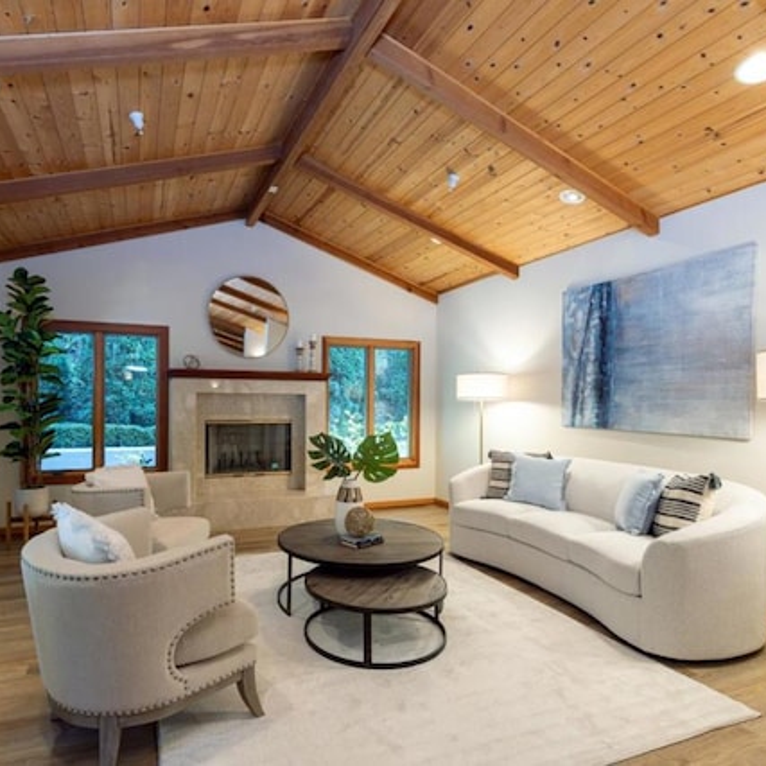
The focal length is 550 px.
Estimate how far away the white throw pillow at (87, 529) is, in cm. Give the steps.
Edge pixels: (51, 513), (134, 556)
Actual size ≈ 35.2 cm
Size in pixels = √((134 − 51)² + (556 − 513)²) = 93 px
Distance from the camera = focal length × actual size ÷ size in pixels = 550 × 35.2 ÷ 93 = 208.2 cm
